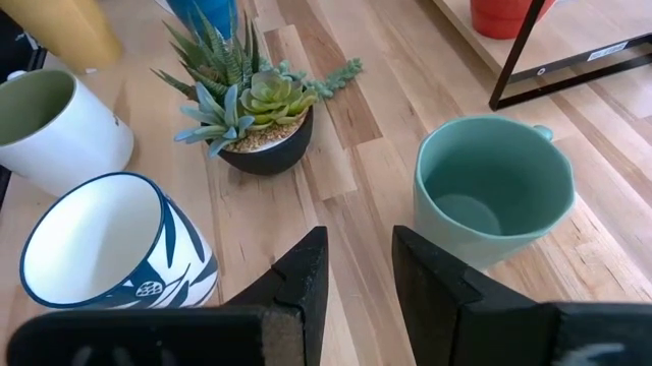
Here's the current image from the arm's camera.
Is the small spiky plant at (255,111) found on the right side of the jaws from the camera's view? No.
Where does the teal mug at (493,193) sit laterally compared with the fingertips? Right 11.7 cm.
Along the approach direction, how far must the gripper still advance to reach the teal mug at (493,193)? ~14.7 cm.
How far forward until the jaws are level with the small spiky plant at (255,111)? ~17.6 cm.
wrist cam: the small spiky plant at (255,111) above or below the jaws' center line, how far Up 1.6 cm.
